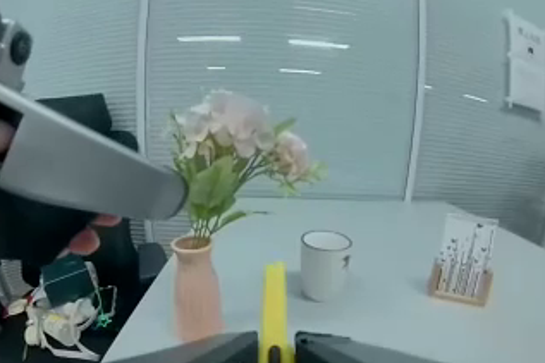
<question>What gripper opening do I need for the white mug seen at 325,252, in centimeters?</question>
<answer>Probably around 6.9 cm.</answer>
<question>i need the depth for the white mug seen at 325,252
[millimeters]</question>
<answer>That's 358 mm.</answer>
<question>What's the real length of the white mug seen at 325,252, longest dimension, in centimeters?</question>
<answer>Probably 11.1 cm.</answer>
